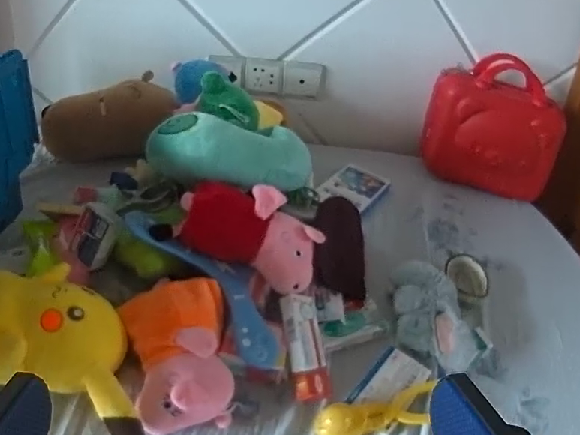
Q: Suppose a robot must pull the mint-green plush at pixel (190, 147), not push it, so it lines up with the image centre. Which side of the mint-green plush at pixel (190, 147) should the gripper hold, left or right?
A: right
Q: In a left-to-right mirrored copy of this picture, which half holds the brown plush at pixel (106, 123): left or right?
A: right
